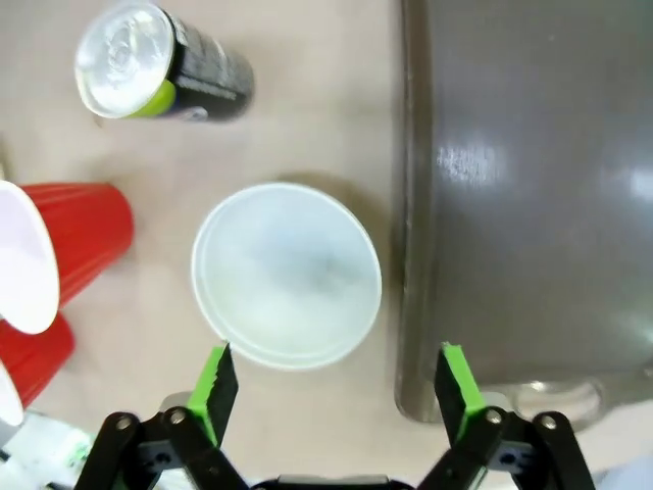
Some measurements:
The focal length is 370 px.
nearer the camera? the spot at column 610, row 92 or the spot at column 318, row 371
the spot at column 610, row 92
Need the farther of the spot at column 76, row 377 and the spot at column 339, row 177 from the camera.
the spot at column 76, row 377
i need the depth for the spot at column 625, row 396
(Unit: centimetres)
about 23.4cm
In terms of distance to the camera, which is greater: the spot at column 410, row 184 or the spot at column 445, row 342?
the spot at column 445, row 342
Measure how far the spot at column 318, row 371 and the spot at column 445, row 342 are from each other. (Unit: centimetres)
about 10.0cm
